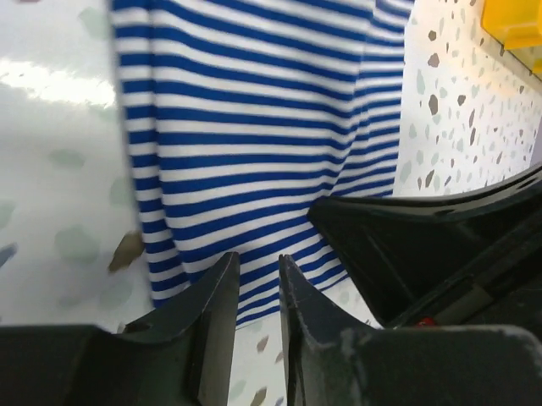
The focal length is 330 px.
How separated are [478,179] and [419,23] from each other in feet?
0.793

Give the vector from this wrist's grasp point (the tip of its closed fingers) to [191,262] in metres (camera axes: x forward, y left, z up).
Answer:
(0.009, 0.032, -0.003)

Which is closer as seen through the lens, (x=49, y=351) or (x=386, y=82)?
(x=49, y=351)

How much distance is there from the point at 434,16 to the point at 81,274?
0.314m

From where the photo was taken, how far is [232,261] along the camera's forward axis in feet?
0.433

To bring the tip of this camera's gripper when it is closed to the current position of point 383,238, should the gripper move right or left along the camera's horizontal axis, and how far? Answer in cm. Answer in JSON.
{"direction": "right", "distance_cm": 6.5}

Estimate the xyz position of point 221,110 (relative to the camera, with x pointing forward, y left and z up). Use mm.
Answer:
(150, 25, 43)

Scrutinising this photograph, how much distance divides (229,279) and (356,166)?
0.451ft

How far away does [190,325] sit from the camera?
72mm

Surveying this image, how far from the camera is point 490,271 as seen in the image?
0.442ft

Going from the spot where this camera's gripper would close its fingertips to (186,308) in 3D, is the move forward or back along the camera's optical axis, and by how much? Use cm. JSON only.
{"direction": "back", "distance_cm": 6.3}

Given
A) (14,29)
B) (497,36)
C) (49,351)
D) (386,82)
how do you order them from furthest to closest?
(497,36) → (386,82) → (14,29) → (49,351)

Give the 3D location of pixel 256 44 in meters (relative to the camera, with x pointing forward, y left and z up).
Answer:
(0.154, 0.010, 0.076)

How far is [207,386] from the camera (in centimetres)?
8.4

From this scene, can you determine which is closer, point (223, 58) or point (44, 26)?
point (44, 26)

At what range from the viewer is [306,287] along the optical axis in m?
0.102

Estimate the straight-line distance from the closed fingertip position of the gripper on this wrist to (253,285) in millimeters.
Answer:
44

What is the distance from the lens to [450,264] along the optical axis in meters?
0.155

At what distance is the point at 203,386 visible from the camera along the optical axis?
0.259ft

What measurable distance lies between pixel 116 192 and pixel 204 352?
0.087 m

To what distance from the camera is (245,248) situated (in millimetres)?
176

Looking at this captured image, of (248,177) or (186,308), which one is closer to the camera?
(186,308)

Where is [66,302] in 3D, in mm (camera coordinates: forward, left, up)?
(133, 86, -39)

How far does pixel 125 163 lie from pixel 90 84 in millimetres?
33

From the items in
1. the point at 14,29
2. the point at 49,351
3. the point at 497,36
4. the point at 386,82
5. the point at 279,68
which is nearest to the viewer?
the point at 49,351

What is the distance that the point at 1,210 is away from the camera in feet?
0.374

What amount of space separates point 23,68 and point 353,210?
0.510 ft
